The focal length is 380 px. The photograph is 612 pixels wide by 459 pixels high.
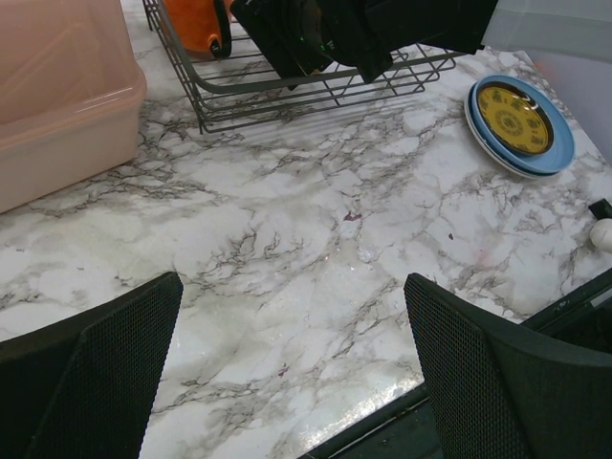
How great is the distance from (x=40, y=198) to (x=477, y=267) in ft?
1.698

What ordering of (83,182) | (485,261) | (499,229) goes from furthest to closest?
1. (499,229)
2. (485,261)
3. (83,182)

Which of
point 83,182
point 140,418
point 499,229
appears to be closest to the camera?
point 140,418

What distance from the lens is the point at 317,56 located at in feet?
1.204

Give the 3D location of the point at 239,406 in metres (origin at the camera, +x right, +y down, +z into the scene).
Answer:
(-0.064, 0.160, 0.346)

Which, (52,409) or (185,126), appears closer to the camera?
(52,409)

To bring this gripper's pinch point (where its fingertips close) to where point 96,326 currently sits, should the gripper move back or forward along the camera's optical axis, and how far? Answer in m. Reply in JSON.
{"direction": "back", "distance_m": 0.056}

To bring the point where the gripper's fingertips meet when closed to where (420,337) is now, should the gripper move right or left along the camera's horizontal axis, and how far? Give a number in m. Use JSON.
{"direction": "right", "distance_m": 0.046}

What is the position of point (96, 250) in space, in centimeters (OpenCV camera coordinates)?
(-20.7, 1.6, 36.2)

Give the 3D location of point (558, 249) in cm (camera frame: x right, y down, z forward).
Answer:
(38.3, 2.3, 56.8)

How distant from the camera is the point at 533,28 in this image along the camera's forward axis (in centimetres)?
22.5

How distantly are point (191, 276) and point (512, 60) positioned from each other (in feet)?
2.493

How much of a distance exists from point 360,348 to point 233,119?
0.318m

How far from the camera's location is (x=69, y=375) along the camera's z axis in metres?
0.081

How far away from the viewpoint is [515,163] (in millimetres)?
567

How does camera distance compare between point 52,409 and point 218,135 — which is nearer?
point 52,409

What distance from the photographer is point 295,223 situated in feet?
1.452

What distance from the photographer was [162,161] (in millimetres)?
422

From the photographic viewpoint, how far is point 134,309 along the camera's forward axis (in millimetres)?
111

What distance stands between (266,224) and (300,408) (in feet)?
0.649

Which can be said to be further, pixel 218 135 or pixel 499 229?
pixel 499 229

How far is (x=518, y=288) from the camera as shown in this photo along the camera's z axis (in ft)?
1.673

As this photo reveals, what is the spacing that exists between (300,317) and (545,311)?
1.152 feet

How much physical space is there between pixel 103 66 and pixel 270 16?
151 mm

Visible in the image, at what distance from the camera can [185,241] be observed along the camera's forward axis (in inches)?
15.47

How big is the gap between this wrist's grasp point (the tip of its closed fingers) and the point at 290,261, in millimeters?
273

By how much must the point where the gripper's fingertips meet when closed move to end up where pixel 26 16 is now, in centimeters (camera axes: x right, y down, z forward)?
(-16.8, -15.3, 8.1)
